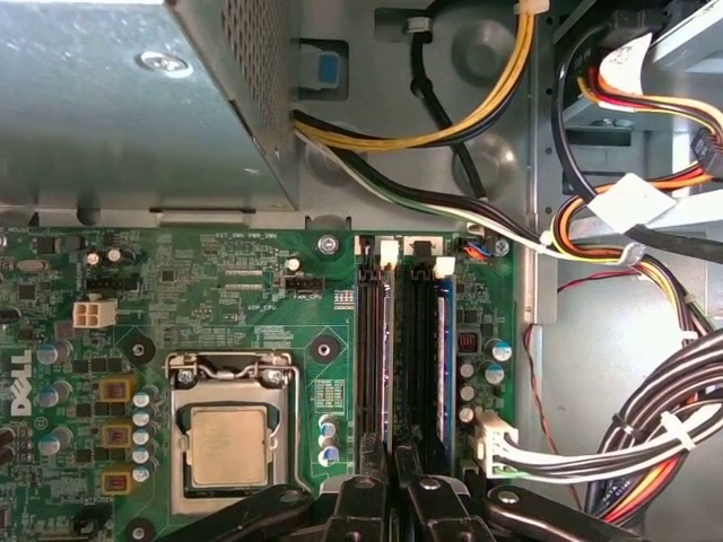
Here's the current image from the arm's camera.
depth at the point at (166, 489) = 7.1 in
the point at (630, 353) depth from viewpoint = 8.3 in
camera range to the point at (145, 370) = 7.1 in
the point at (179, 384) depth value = 7.1 in
